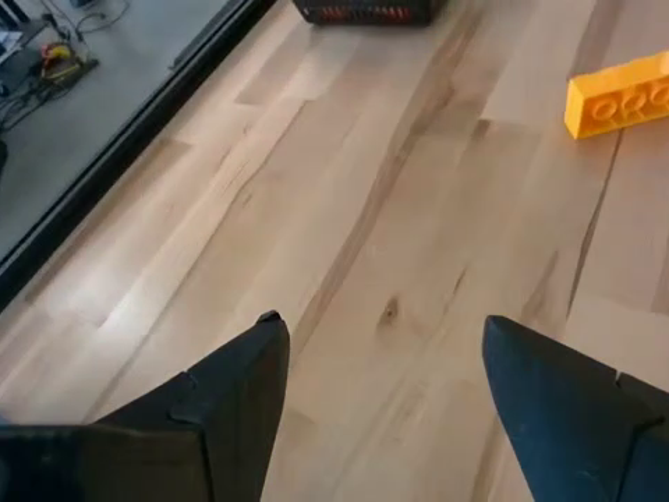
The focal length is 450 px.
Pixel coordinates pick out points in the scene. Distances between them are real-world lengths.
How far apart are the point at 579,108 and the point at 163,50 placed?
257.7cm

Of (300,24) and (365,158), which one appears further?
(300,24)

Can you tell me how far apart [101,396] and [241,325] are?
0.312 ft

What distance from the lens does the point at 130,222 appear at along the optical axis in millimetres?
355

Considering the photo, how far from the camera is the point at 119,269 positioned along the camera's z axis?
328mm

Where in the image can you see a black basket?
[364, 11]

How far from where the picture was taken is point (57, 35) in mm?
2707

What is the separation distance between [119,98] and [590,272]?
249.7 cm

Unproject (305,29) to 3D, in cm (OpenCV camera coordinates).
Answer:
(-2.7, -21.4, 43.8)

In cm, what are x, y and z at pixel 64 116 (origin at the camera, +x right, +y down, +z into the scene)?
(-138.0, -68.8, 233.6)

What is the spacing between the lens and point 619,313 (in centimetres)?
20.9

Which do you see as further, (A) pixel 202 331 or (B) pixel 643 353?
(A) pixel 202 331

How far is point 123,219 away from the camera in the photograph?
0.36 m

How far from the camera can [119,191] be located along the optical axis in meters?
0.38

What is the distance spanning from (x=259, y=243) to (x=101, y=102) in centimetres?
241.4

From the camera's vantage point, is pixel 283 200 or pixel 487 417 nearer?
pixel 487 417

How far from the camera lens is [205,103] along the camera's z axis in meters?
0.42

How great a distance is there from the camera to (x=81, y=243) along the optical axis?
358 mm
